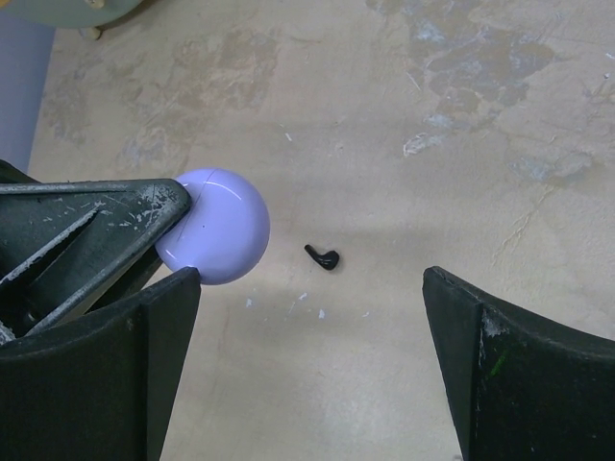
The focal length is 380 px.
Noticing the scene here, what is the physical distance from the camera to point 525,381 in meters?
0.078

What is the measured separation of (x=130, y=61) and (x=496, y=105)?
0.414 meters

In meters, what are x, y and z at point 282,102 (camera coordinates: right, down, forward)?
(-0.028, -0.122, 0.344)

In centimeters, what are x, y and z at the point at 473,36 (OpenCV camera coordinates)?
(11.8, -14.7, 27.6)

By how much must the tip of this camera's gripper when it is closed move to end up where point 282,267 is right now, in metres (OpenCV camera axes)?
(-0.026, 0.012, 0.175)

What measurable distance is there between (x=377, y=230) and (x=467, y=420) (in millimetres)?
192

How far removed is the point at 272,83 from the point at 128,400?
31.7 cm

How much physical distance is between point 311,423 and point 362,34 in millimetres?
322

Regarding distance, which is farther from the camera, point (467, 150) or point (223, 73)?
point (223, 73)

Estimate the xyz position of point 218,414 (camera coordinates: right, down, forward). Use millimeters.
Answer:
(-86, 161, 337)

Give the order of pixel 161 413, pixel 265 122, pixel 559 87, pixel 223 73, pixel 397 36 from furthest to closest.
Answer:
pixel 223 73, pixel 265 122, pixel 397 36, pixel 559 87, pixel 161 413

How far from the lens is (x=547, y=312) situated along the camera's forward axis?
0.236 metres

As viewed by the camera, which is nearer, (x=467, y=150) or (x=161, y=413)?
(x=161, y=413)

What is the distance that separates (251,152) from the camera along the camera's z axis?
0.354 meters

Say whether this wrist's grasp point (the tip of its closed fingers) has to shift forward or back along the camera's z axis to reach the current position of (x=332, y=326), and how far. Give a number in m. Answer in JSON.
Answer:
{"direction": "forward", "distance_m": 0.149}

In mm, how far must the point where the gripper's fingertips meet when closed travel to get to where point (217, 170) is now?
58

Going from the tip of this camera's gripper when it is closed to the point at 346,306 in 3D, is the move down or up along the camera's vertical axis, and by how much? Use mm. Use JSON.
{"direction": "down", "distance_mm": 40}

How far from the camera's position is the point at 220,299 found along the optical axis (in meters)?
0.350

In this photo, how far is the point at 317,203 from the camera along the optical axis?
31.7 centimetres

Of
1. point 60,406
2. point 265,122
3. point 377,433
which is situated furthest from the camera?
point 265,122

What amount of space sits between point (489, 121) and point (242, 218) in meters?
0.204

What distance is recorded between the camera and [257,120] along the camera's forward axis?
0.355 meters

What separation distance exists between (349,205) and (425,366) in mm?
133

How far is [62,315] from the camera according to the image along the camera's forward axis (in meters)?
0.134

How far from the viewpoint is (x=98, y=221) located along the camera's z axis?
14.4cm

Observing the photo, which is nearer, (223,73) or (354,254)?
(354,254)

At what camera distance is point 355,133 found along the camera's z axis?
30.9 centimetres
